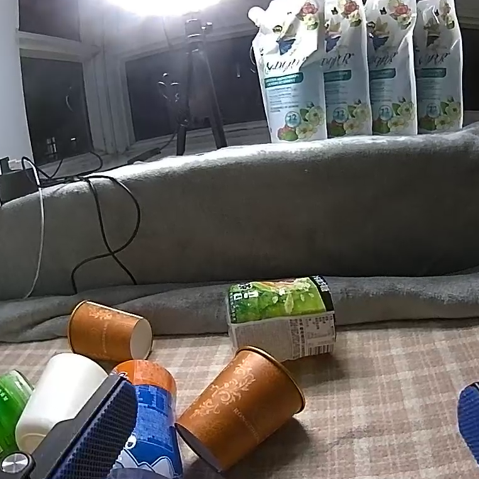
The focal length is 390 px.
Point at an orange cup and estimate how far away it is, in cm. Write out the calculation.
Location: (252, 398)
Opposite edges: (212, 382), (267, 437)
Size in the image = sqrt((267 - 212)**2 + (437 - 382)**2) = 78 px
Actual size ~ 5.8 cm
Distance from the camera = focal length * actual size / size in the image = 390 * 5.8 / 78 = 29.0 cm
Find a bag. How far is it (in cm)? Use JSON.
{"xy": [286, 43], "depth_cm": 48.0}
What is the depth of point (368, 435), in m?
0.29
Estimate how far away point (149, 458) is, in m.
0.22
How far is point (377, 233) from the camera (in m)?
0.45
